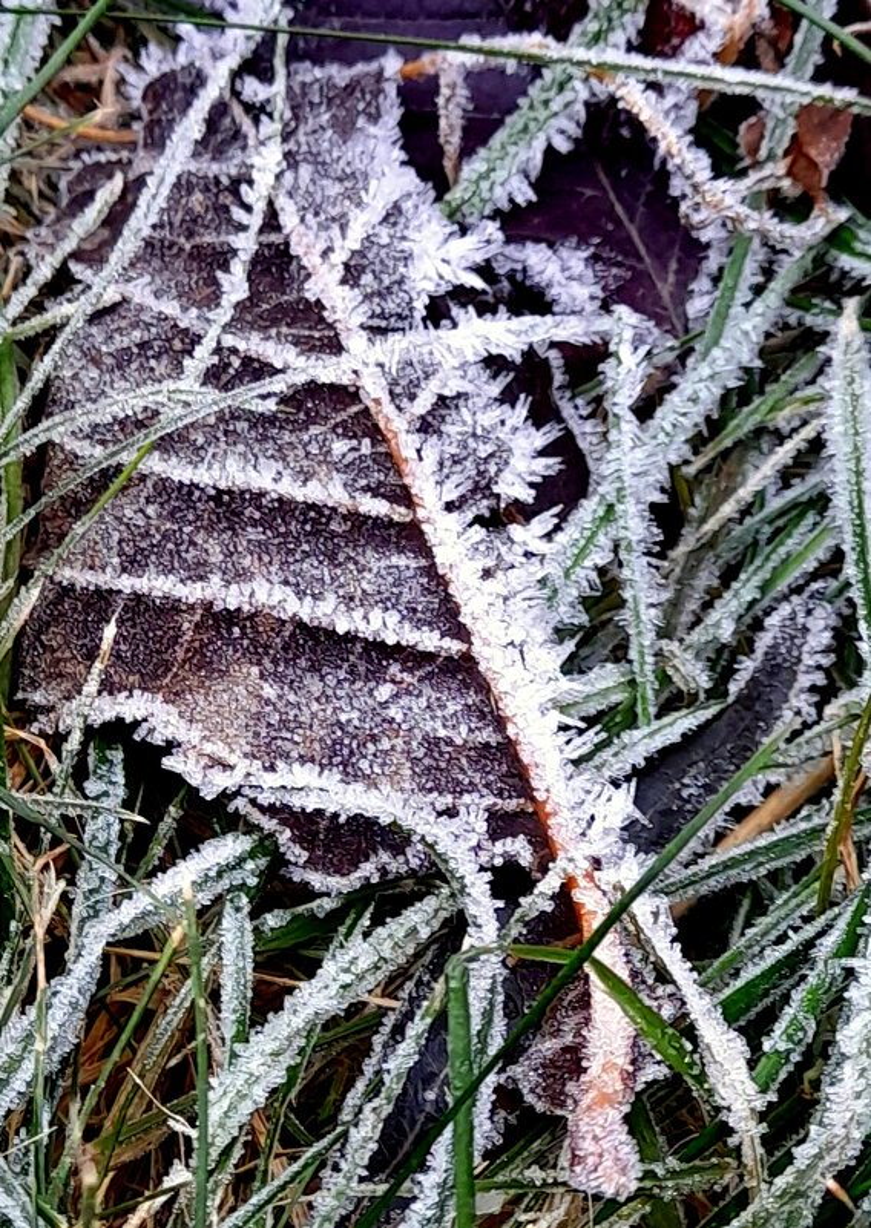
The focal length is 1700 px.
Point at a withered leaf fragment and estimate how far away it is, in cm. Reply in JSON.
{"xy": [316, 511], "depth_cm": 12.8}
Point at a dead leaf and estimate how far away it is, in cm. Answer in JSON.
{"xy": [818, 147], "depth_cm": 13.6}
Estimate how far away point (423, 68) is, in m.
0.134
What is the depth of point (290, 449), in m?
0.129
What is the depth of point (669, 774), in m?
0.136
